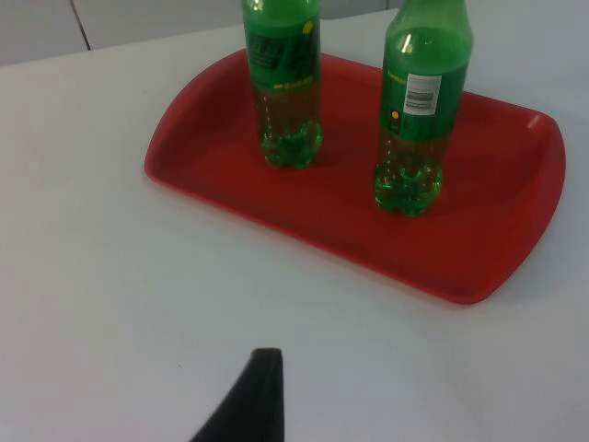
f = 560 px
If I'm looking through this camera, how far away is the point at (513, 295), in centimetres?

45.7

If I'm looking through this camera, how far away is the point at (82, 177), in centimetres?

56.2

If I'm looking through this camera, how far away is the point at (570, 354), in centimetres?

42.3

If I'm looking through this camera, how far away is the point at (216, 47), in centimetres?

70.1

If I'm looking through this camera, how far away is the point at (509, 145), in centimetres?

56.5

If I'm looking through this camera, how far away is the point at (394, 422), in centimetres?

39.5

